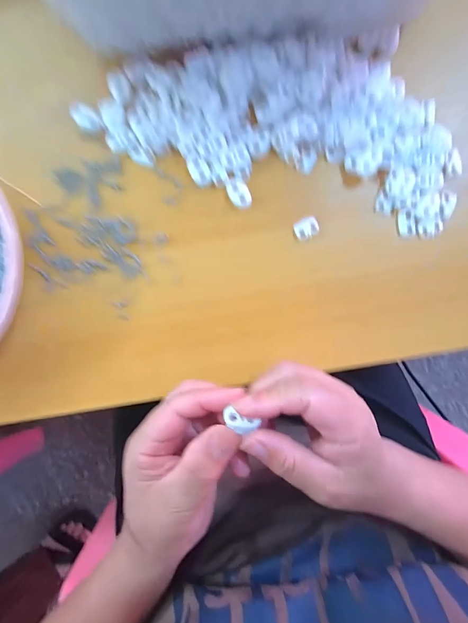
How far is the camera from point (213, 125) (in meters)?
0.232

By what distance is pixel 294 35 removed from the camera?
0.228 metres

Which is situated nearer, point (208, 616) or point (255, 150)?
point (208, 616)

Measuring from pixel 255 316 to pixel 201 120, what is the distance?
0.512ft

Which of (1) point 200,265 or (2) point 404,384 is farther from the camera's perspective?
(2) point 404,384

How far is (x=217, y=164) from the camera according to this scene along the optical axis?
23.4 cm

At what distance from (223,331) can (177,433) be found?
0.285 feet

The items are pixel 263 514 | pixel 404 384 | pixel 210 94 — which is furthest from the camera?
pixel 404 384

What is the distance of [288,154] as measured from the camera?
23.4cm

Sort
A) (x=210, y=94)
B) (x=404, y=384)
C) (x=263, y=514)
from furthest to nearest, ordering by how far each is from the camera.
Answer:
(x=404, y=384), (x=263, y=514), (x=210, y=94)

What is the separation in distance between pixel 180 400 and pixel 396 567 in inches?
6.95

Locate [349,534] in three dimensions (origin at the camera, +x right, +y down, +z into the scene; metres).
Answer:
(0.082, 0.160, 0.217)

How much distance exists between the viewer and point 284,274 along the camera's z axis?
0.242 metres

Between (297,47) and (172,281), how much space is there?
0.653 ft

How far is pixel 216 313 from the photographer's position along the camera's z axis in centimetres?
24.1

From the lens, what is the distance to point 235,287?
0.241 m

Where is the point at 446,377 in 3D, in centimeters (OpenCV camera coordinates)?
(55.0, 17.1, 78.3)

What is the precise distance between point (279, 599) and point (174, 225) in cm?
26.8

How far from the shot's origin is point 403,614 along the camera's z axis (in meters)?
0.173

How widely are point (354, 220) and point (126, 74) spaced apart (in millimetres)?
210

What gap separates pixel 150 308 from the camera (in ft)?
0.798

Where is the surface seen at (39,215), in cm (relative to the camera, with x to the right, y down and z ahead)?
(-15.5, -7.7, 24.2)

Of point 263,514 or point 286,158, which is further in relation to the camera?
point 263,514
